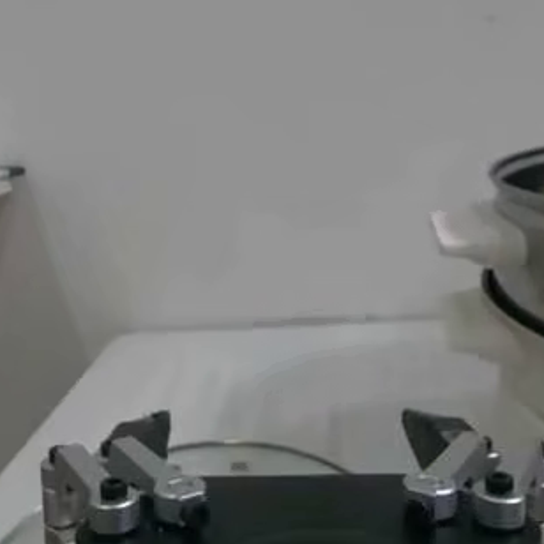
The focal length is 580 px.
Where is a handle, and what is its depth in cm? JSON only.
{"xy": [477, 237], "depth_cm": 32.5}
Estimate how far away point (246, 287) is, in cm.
71.3
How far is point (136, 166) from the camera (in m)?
0.68
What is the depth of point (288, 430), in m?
0.51
